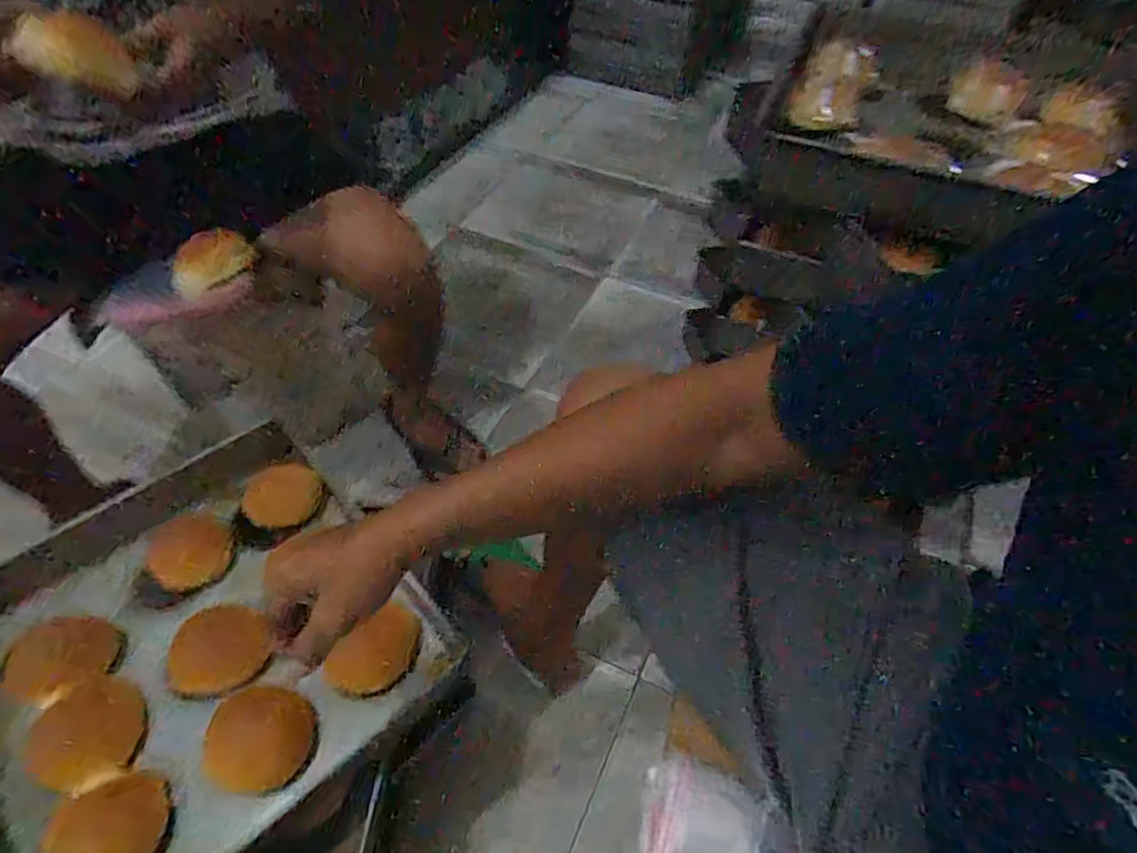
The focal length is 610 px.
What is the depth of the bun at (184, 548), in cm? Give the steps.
Edges: (145, 554), (234, 553)
Real size ≈ 10.4 cm
Apparent size = √((234 − 145)² + (554 − 553)²) = 89 px
Depth = focal length × real size ÷ apparent size = 610 × 10.4 ÷ 89 = 71.3 cm
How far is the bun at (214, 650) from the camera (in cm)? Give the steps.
Edges: (167, 650), (275, 650)
Real size ≈ 11.8 cm
Apparent size = 275 − 167 = 108 px
Depth = focal length × real size ÷ apparent size = 610 × 11.8 ÷ 108 = 66.6 cm
